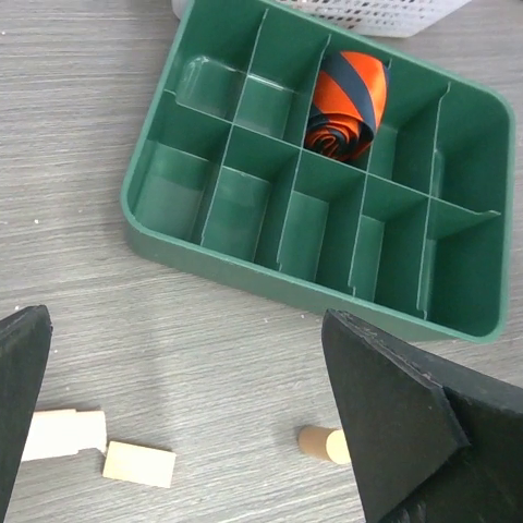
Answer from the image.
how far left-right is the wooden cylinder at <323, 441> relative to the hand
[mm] right by 99 mm
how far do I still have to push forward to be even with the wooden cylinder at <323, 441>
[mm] 39 mm
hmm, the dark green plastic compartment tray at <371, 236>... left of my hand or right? right
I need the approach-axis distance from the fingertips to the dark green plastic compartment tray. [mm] 223 mm
